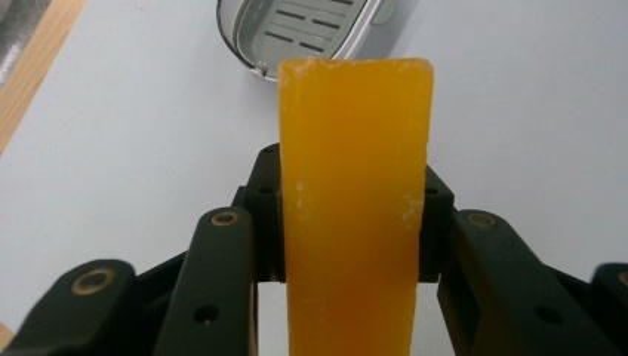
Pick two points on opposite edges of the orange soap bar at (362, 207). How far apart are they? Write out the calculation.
Real size ~ 3.3 cm
Edges: (283, 207), (422, 207)
Size in pixels = 422 - 283 = 139 px
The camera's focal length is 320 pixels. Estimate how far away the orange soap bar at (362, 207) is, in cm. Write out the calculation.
Depth = focal length * real size / size in pixels = 320 * 3.3 / 139 = 7.6 cm
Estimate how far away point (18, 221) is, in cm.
27.8
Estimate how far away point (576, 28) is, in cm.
20.6
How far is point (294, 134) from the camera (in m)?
0.07
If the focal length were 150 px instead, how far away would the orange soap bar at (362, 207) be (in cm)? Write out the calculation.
Depth = focal length * real size / size in pixels = 150 * 3.3 / 139 = 3.6 cm
